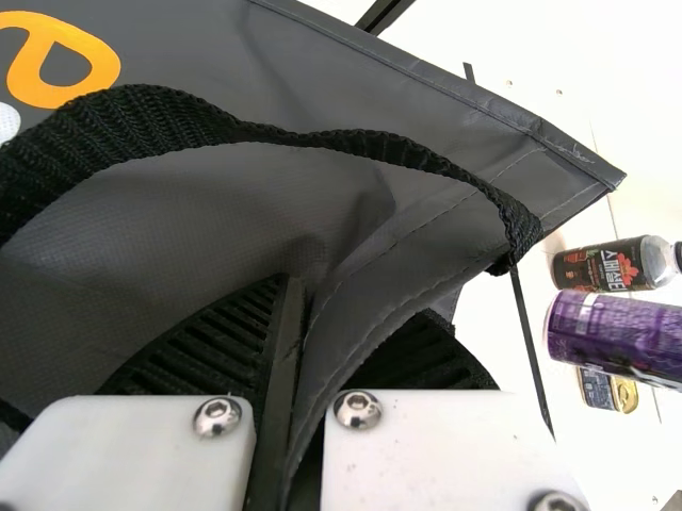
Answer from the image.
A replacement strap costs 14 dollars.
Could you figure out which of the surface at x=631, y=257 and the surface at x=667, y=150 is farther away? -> surface at x=667, y=150
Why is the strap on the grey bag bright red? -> The strap isn't red; it's black.
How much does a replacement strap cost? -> 14 dollars
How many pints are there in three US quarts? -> There are six US pints in three US quarts.
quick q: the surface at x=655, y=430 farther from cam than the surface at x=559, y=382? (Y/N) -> Y
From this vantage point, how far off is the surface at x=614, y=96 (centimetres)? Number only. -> 68.9
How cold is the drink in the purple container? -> I can't tell its temperature from a photo.
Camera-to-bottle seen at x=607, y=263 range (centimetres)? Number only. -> 52.3
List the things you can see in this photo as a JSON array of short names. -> ["grey bag with black strap", "bottle with dark label", "purple can", "small tin", "white gripper parts with screws", "black ribbed gripper fingers", "light floor"]
